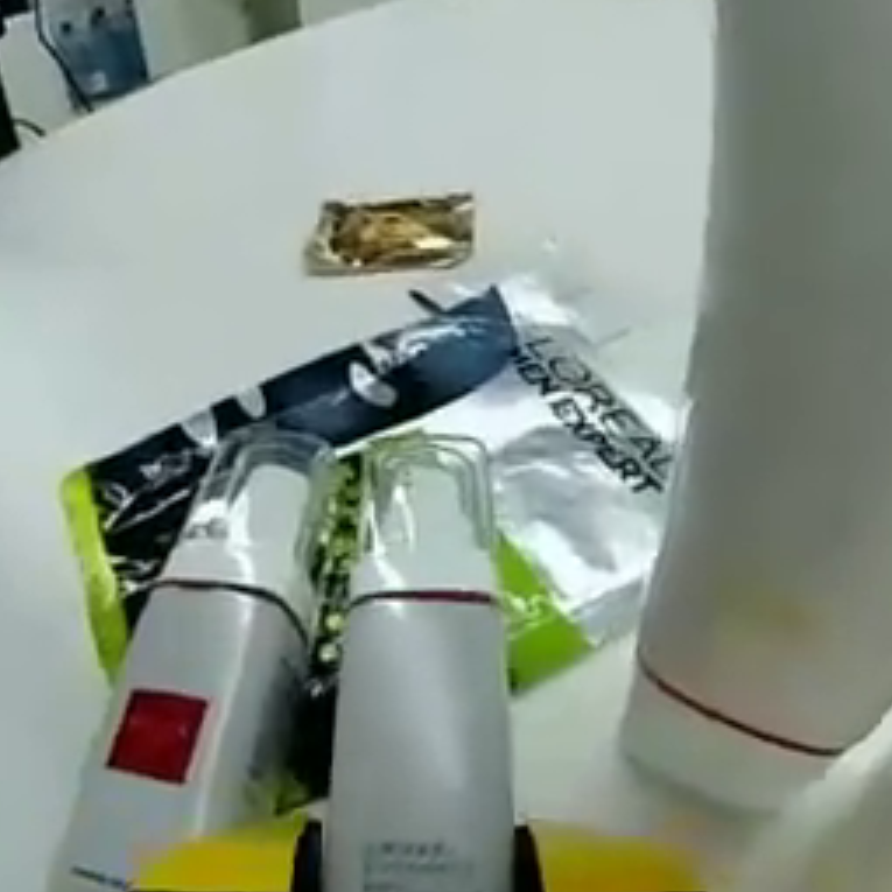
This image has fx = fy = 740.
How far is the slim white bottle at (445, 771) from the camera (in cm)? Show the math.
Physical size ≈ 2.7 cm
Opposite edges: (330, 771), (512, 771)
Apparent size = 512 - 330 = 182 px
Depth = focal length * physical size / apparent size = 740 * 2.7 / 182 = 11.0 cm
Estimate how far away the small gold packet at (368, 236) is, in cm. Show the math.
Physical size ≈ 6.8 cm
Opposite edges: (307, 239), (475, 231)
Apparent size = sqrt((475 - 307)^2 + (239 - 231)^2) = 168 px
Depth = focal length * physical size / apparent size = 740 * 6.8 / 168 = 30.0 cm
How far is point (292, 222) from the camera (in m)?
0.302
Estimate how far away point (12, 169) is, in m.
0.431
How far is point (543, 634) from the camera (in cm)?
15.3
